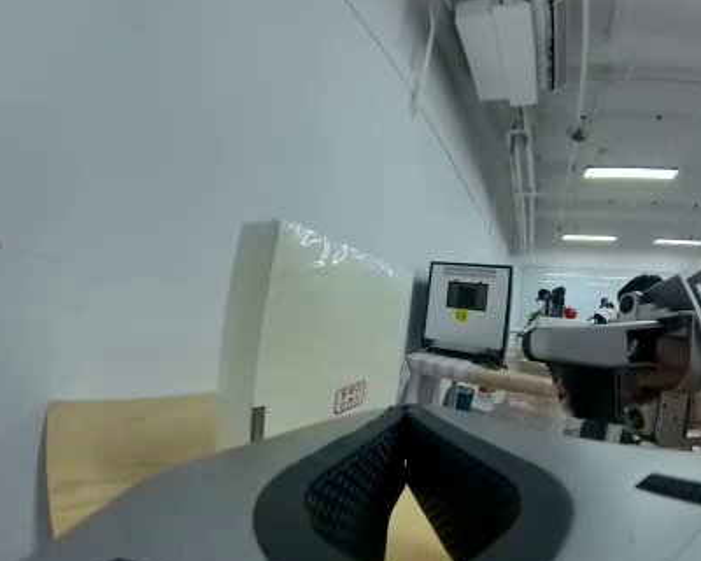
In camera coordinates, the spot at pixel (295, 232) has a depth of 20 cm.
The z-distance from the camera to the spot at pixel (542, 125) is 246 cm.
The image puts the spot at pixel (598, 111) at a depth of 189 cm.
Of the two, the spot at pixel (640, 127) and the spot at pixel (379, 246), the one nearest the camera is the spot at pixel (379, 246).
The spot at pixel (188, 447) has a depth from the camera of 38 cm.
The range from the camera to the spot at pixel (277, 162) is 67 cm.
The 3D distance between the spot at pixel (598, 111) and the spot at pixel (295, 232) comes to 385 cm.
